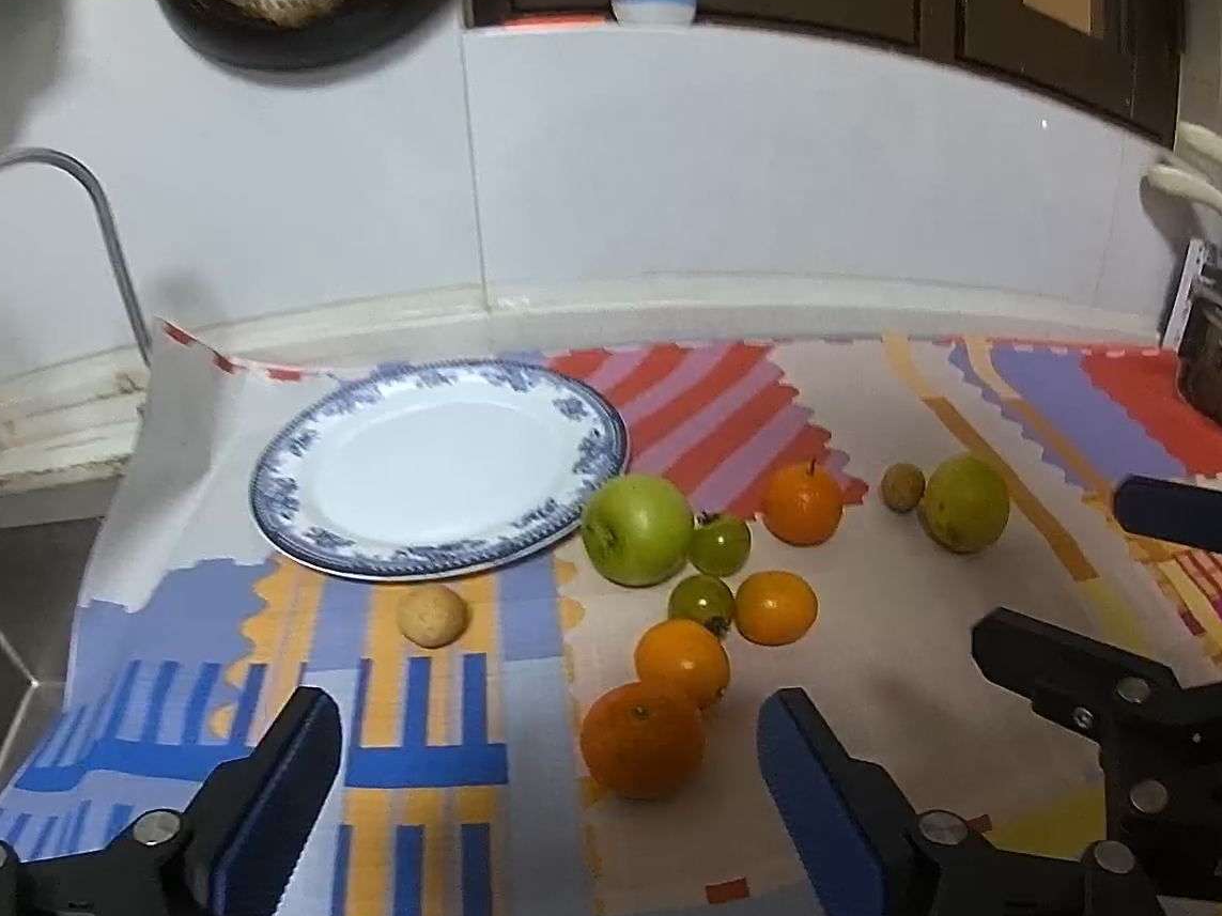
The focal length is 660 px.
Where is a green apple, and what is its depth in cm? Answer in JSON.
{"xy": [636, 523], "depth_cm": 27.3}
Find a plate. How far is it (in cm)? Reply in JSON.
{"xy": [439, 469], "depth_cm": 37.4}
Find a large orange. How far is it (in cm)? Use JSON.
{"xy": [642, 734], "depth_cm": 20.2}
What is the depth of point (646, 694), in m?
0.213
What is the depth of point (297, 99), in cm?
34.7
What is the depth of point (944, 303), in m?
0.455
